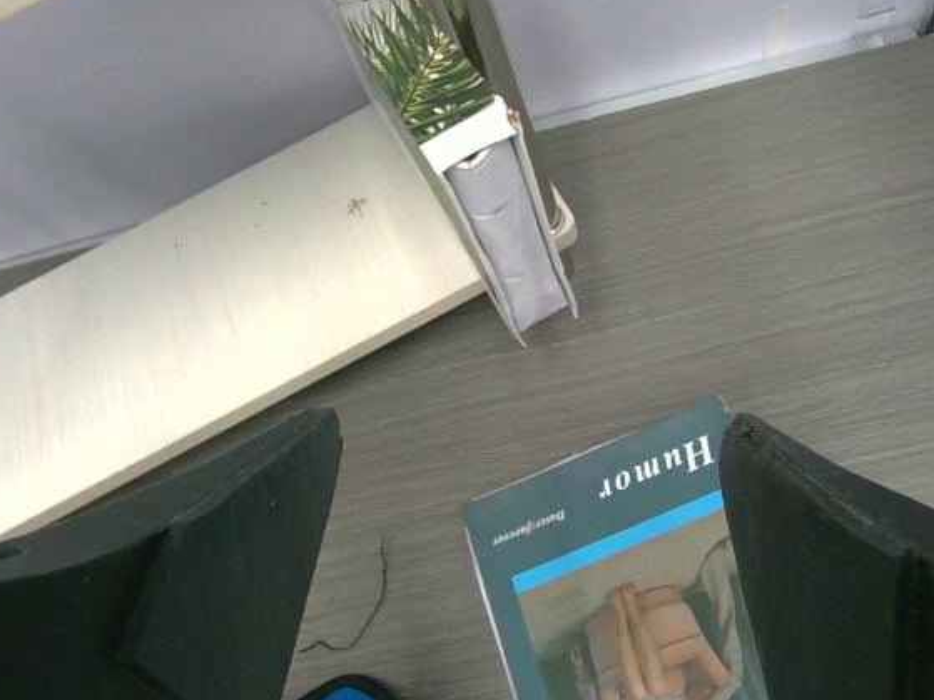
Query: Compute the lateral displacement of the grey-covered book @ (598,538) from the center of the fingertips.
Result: Maybe 3.8 centimetres to the right.
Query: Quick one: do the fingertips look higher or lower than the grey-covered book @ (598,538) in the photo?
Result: In the photo, the fingertips appear higher than the grey-covered book @ (598,538).
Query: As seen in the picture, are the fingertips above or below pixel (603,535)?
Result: In the picture, the fingertips are above pixel (603,535).
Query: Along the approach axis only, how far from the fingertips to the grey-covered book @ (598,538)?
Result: 9.8 centimetres ahead.
